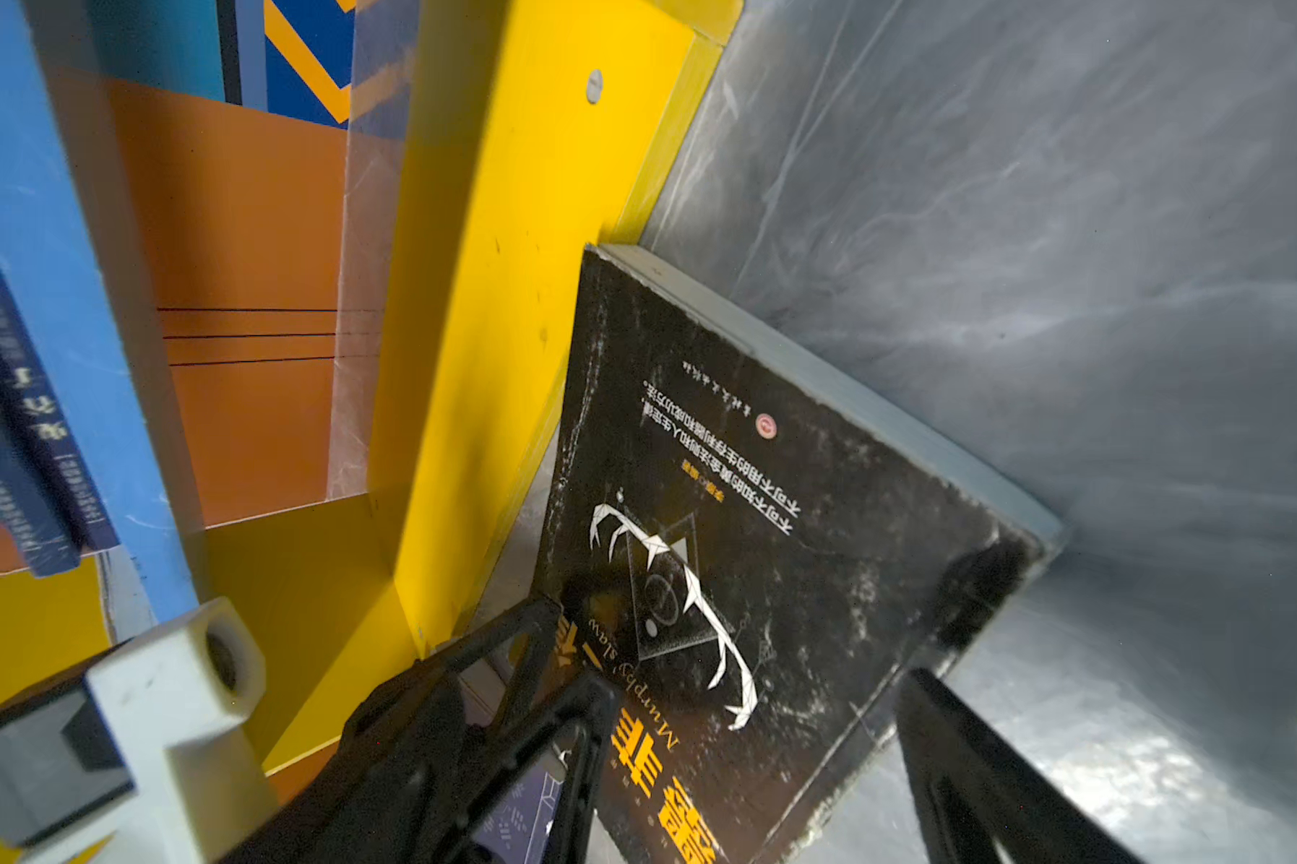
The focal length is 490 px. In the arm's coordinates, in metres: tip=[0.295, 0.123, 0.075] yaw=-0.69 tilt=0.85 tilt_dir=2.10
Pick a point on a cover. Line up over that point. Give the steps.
Cover: pixel (788, 521)
Where the gripper would land: (802, 598)
Offset right in the picture ≈ -0.005 m
Offset up in the picture ≈ 0.018 m
Picture right, in the arm's axes = (cos(yaw), sin(yaw)) = (cos(-0.69), sin(-0.69)) = (0.771, -0.637)
Picture up, in the arm's axes = (-sin(yaw), cos(yaw)) = (0.637, 0.771)
Move = offset right × picture right + offset up × picture up = -0.005 × (0.771, -0.637) + 0.018 × (0.637, 0.771) = (0.008, 0.017) m
New position = tip + move = (0.295, 0.123) + (0.008, 0.017) = (0.303, 0.140) m
Length of the move = √(0.008² + 0.017²) = 0.019 m
Lined up already (within 0.02 m)? 0.019 < 0.02, so yes
